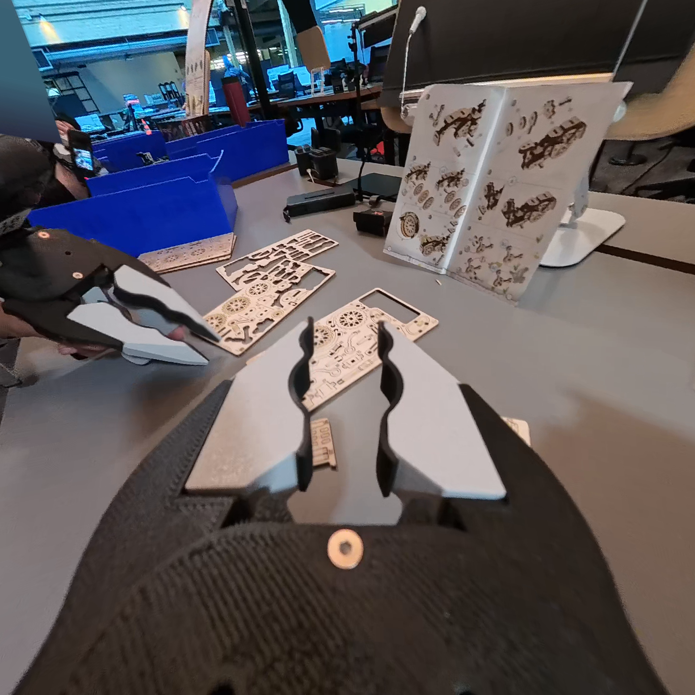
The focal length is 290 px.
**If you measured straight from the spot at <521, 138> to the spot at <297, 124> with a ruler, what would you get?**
around 4.676 m

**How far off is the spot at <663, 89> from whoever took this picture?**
around 0.196 m

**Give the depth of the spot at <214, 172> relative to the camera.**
around 0.465 m

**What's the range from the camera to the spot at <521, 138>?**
around 0.248 m

